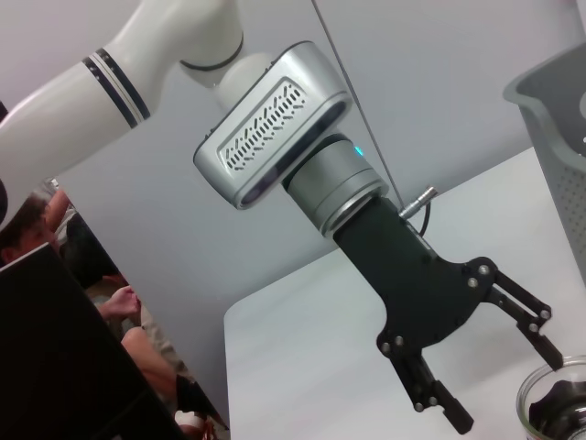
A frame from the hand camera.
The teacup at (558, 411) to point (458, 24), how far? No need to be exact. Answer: 0.53 metres
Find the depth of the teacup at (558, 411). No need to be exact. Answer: 0.37 metres
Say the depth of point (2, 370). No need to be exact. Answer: 0.57 metres
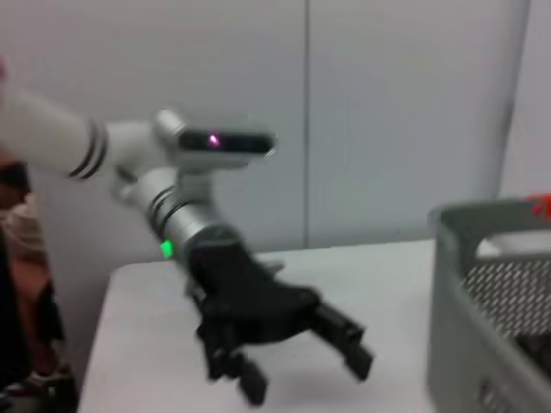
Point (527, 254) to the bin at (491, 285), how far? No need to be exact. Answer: 0.05 metres
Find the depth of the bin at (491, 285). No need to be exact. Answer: 0.54 metres
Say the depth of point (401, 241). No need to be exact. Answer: 0.88 metres
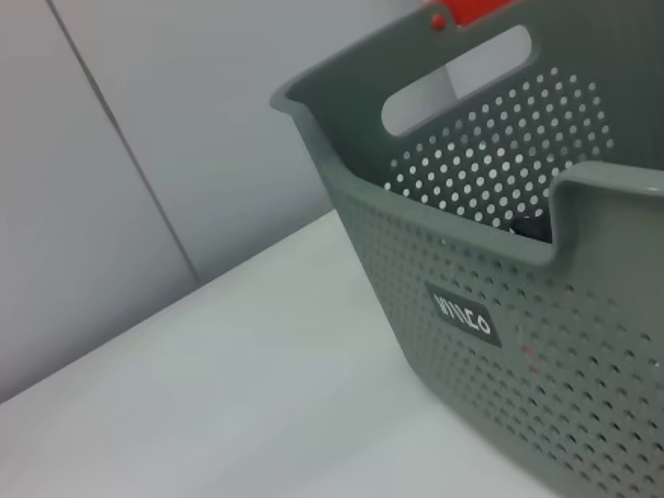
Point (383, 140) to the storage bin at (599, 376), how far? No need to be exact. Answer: 0.27 metres
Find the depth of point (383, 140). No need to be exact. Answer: 0.57 metres
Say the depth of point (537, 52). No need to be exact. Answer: 0.59 metres
